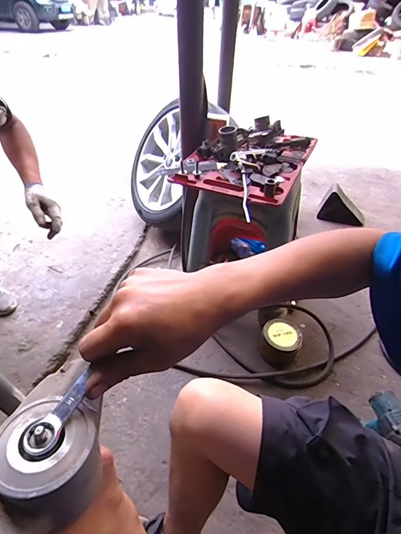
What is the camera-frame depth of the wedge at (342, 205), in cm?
175.6
